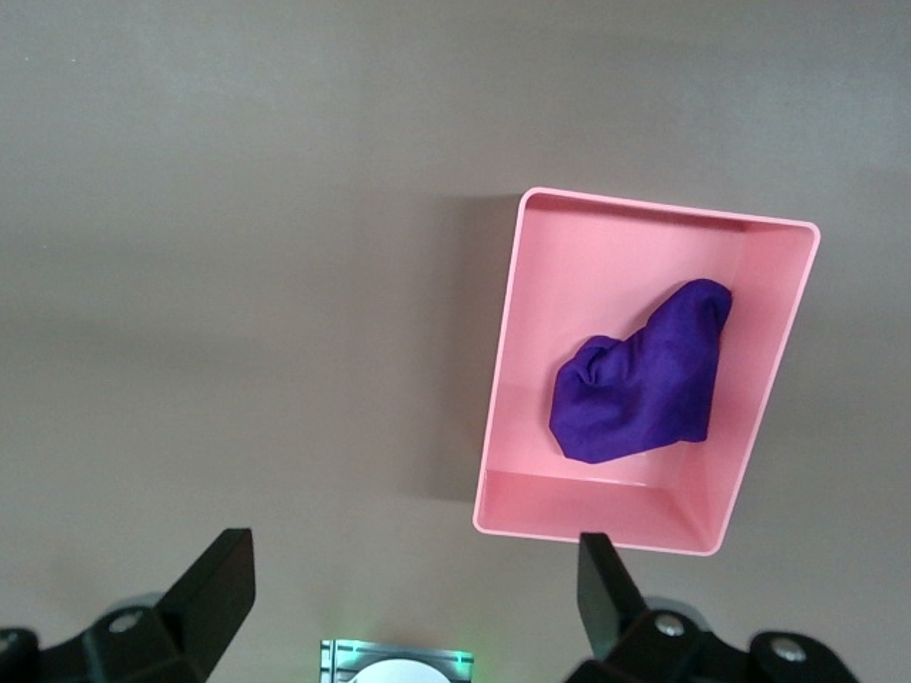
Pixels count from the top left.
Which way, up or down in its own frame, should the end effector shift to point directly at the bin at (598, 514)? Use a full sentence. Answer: To aim directly at the bin at (598, 514), the end effector must shift, in its own frame, down.
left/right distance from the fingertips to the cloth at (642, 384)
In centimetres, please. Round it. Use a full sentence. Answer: The left/right gap between the gripper fingers and the cloth measures 19 centimetres right.
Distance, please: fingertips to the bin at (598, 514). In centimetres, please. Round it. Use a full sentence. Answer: From the fingertips, the distance to the bin comes to 45 centimetres.
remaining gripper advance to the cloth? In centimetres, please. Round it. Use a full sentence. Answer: The approach depth from the fingertips to the cloth is about 37 centimetres.
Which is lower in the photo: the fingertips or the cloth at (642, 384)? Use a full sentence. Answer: In the photo, the fingertips appear lower than the cloth at (642, 384).
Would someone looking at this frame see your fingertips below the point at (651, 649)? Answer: No.
